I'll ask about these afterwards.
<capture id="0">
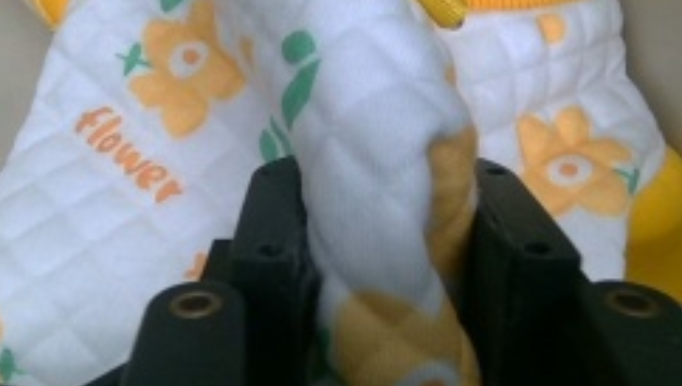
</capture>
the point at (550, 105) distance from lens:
13.5 centimeters
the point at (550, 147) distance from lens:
13.3 centimeters
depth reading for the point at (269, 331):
7.6 centimeters
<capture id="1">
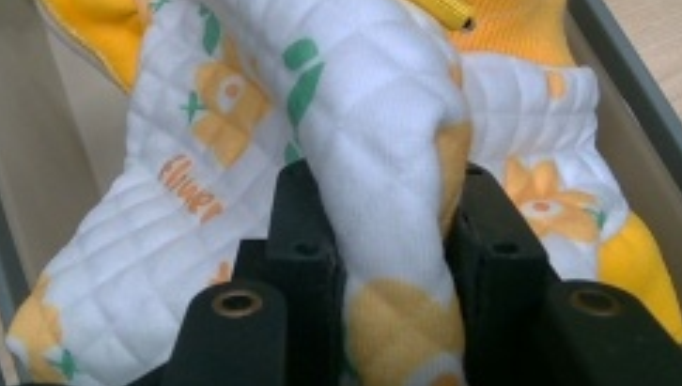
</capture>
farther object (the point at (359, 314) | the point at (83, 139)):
the point at (83, 139)
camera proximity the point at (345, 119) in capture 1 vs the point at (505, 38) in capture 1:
the point at (345, 119) in capture 1
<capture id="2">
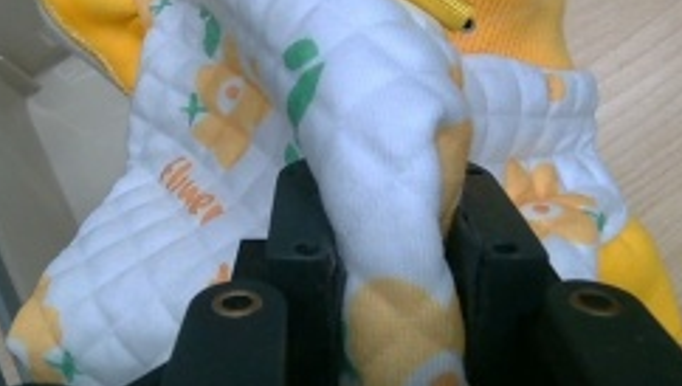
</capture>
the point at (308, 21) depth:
9.5 centimeters
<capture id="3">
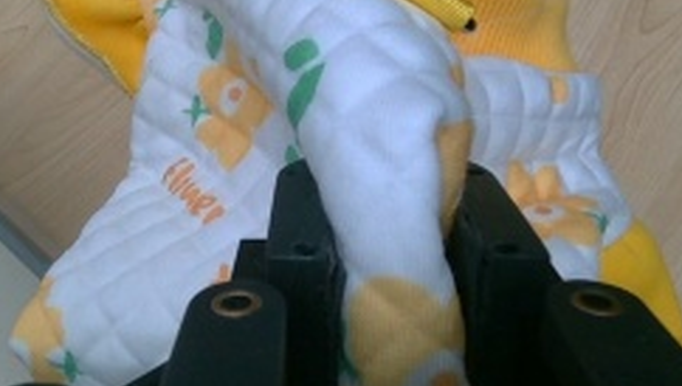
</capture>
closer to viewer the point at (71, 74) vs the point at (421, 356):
the point at (421, 356)
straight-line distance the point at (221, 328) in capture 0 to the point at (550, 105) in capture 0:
9.7 centimeters
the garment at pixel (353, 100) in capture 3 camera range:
9.0 centimeters
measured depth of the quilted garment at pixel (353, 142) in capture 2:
8.7 centimeters
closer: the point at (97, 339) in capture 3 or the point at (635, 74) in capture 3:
the point at (97, 339) in capture 3
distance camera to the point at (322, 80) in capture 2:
9.1 centimeters
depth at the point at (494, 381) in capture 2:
8.4 centimeters
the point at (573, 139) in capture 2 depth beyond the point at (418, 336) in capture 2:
8.5 centimeters
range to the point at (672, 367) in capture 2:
6.3 centimeters
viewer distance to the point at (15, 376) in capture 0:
10.6 centimeters
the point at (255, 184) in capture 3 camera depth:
13.7 centimeters
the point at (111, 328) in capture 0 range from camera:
9.5 centimeters
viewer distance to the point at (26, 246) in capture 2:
24.8 centimeters
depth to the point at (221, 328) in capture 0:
6.6 centimeters
